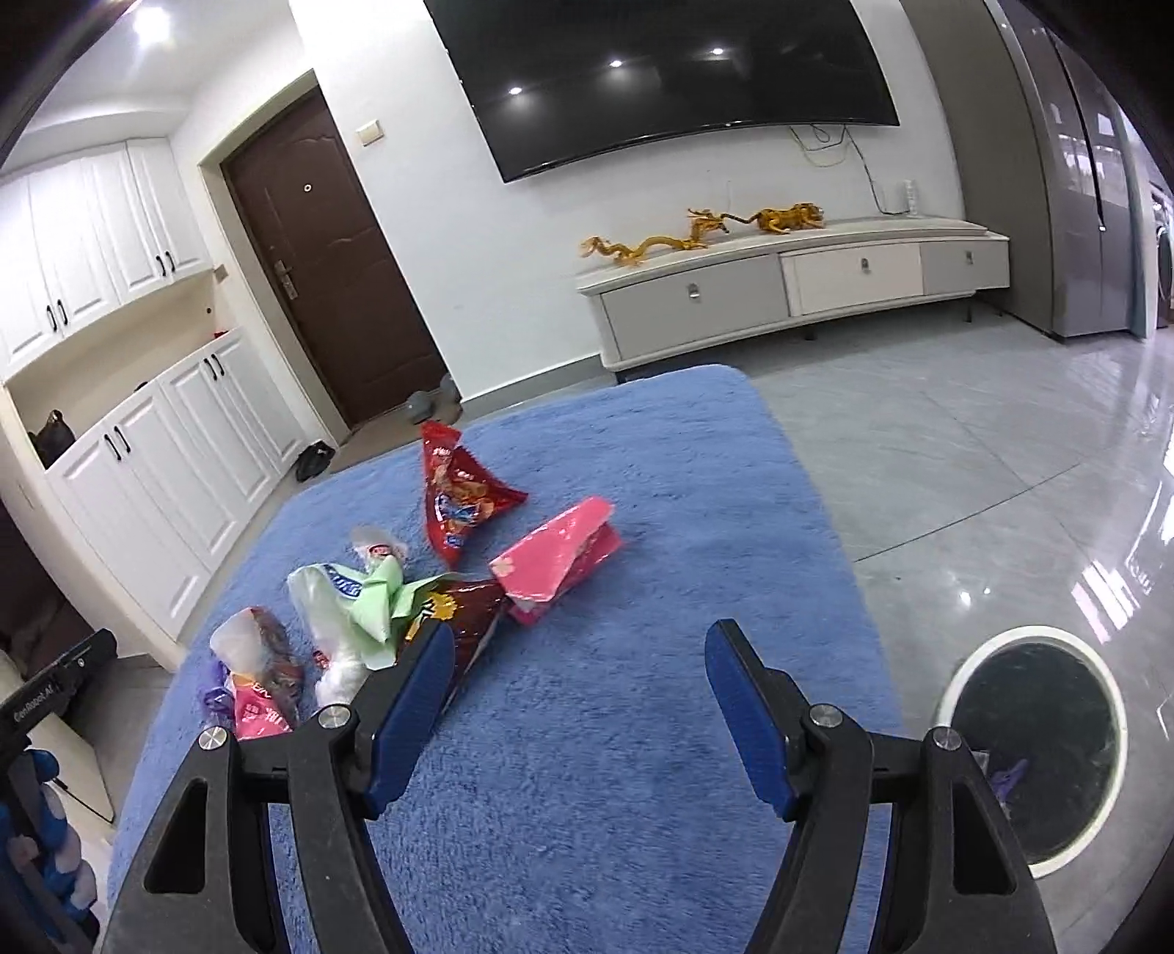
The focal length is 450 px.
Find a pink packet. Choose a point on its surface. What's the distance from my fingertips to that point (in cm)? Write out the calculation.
Where the fingertips would meet: at (584, 635), depth ≈ 12.9 cm
Pink packet: at (555, 558), depth ≈ 22.2 cm
Forward = object depth − fingertip depth = 22.2 − 12.9 = 9.3 cm
Right of the fingertips ≈ -1.4 cm
Down from the fingertips ≈ -1.3 cm
Total distance = √(forward² + right² + down²) = √(9.3² + (-1.4)² + (-1.3)²) = 9.5 cm
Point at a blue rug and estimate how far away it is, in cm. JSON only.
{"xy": [624, 734], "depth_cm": 17.0}
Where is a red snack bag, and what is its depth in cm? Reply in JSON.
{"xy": [459, 500], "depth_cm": 28.9}
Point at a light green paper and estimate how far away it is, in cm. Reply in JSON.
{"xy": [382, 602], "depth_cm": 21.2}
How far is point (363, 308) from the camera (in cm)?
200.9
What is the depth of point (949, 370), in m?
1.013
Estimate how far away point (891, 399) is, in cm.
100.9
